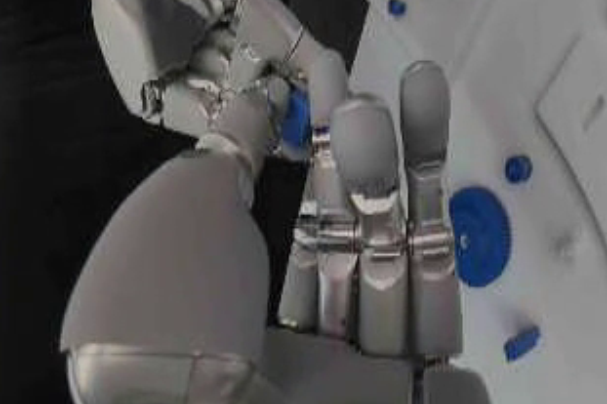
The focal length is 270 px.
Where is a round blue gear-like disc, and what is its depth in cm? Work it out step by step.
Position in the image: (481, 221)
Edges: (475, 186), (488, 284)
Span in pixels = sqrt((488 - 475)^2 + (284 - 186)^2) = 99 px
Actual span: about 5.8 cm
Depth = focal length * actual span / span in pixels = 270 * 5.8 / 99 = 15.8 cm
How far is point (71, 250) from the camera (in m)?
0.577
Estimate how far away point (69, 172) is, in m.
0.693
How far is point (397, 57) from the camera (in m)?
0.240
